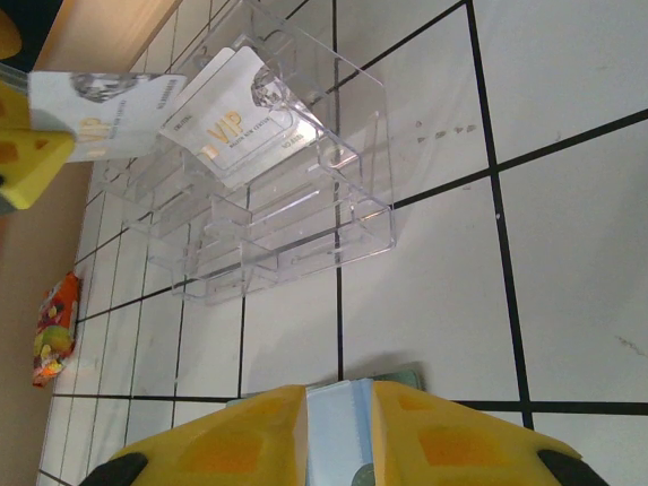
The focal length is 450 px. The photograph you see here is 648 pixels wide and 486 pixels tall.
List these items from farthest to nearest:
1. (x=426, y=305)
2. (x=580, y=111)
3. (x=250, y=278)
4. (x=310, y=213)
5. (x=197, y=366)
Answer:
(x=197, y=366) > (x=250, y=278) > (x=310, y=213) > (x=426, y=305) > (x=580, y=111)

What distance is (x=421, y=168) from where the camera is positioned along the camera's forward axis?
230 millimetres

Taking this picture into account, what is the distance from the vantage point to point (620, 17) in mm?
171

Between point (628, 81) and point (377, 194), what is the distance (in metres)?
0.12

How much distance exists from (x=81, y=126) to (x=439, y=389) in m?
0.19

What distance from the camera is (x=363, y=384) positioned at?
21.6 centimetres

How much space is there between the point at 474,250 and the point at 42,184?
191 mm

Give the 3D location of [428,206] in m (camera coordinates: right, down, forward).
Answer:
(0.052, -0.018, 0.222)

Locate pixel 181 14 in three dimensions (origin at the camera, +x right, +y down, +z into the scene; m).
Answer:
(-0.185, -0.298, 0.578)

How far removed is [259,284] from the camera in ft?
1.04

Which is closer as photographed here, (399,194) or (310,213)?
(399,194)

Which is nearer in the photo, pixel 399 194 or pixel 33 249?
pixel 399 194

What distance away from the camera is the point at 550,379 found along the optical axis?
164 mm

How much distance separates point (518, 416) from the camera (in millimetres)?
169

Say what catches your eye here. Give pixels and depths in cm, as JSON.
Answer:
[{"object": "card", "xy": [108, 112], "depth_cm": 18.5}]

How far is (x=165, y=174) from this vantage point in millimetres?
492

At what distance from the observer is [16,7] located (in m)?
0.65

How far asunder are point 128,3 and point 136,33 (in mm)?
55
